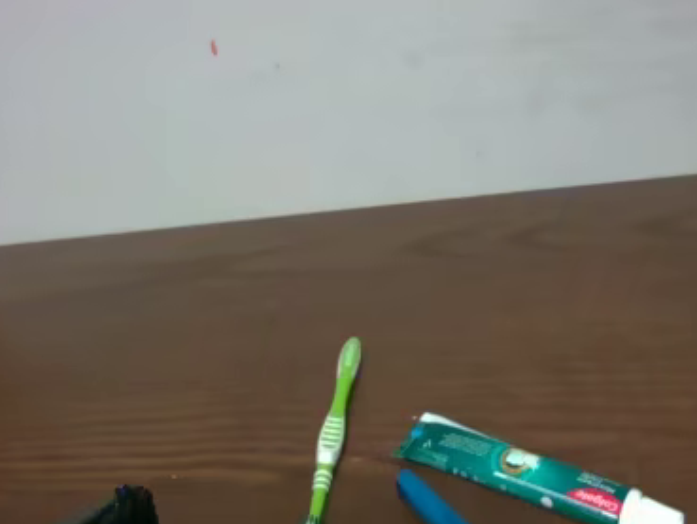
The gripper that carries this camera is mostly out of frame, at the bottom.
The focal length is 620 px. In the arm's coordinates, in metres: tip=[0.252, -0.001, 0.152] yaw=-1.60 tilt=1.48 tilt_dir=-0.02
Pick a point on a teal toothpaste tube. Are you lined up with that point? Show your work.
Teal toothpaste tube: pixel (444, 445)
Spot straight below the gripper: below the picture
Error right in the picture ~ -0.008 m
Error up in the picture ~ 0.166 m
Picture right, in the arm's axes = (cos(yaw), sin(yaw)) = (cos(-1.60), sin(-1.60)) = (-0.029, -1.000)
Picture up, in the arm's axes = (-sin(yaw), cos(yaw)) = (1.000, -0.029)
Move = error right * picture right + error up * picture up = -0.008 * (-0.029, -1.000) + 0.166 * (1.000, -0.029) = (0.166, 0.003) m
New position = tip + move = (0.252, -0.001) + (0.166, 0.003) = (0.418, 0.002) m
Distance to move = sqrt(0.166**2 + 0.003**2) = 0.166 m
Lined up (within 0.02 m)? 0.166 >= 0.02, so no
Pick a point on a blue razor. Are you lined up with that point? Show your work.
Blue razor: pixel (437, 513)
Spot straight below the gripper: below the picture
Error right in the picture ~ -0.012 m
Error up in the picture ~ 0.123 m
Picture right, in the arm's axes = (cos(yaw), sin(yaw)) = (cos(-1.60), sin(-1.60)) = (-0.029, -1.000)
Picture up, in the arm's axes = (-sin(yaw), cos(yaw)) = (1.000, -0.029)
Move = error right * picture right + error up * picture up = -0.012 * (-0.029, -1.000) + 0.123 * (1.000, -0.029) = (0.123, 0.008) m
New position = tip + move = (0.252, -0.001) + (0.123, 0.008) = (0.375, 0.007) m
Distance to move = sqrt(0.123**2 + 0.008**2) = 0.123 m
Lined up (within 0.02 m)? 0.123 >= 0.02, so no
